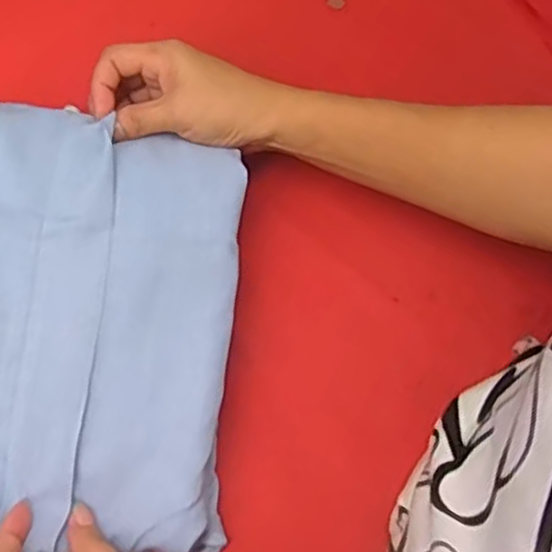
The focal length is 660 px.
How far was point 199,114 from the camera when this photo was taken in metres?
0.39

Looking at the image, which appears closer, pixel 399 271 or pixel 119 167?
pixel 119 167

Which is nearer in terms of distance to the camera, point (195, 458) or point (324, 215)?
point (195, 458)

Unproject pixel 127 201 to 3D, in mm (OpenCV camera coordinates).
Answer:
(-85, -42, 369)

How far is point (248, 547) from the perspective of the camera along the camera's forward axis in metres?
0.41

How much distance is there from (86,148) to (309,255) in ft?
0.53

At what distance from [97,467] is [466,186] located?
26.4 centimetres

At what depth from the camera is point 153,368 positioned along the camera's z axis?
14.88 inches

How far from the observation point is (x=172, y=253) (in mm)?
376

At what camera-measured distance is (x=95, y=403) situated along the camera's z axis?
37.6 centimetres

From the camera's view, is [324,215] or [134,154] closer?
[134,154]

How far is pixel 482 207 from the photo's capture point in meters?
0.40

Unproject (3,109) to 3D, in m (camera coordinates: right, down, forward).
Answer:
(-0.167, -0.101, 0.376)

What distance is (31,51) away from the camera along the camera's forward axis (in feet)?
1.56

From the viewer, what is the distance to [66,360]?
37.3cm

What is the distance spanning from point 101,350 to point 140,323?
0.03m

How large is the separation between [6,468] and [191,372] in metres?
0.12

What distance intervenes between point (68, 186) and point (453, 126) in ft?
0.74

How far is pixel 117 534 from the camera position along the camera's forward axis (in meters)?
0.38

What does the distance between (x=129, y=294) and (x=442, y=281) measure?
0.689ft

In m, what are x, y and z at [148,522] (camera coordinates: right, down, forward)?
(-0.070, 0.130, 0.369)
